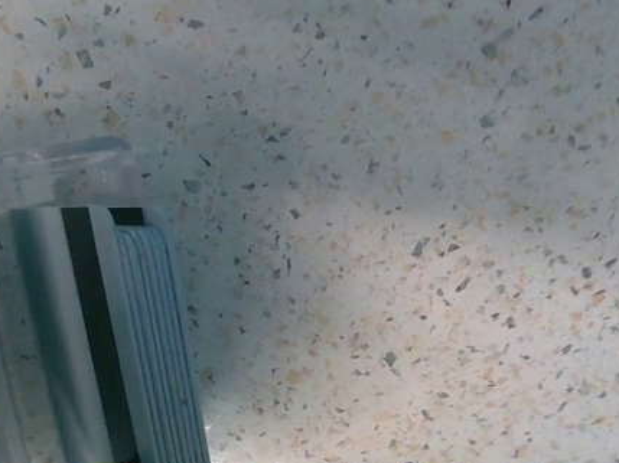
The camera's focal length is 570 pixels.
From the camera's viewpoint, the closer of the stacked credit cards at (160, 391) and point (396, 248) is the stacked credit cards at (160, 391).
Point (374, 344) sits 0.157 m from the camera.
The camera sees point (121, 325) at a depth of 0.081 m.
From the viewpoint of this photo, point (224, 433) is 0.155 m away.
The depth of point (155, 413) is 0.080 m.
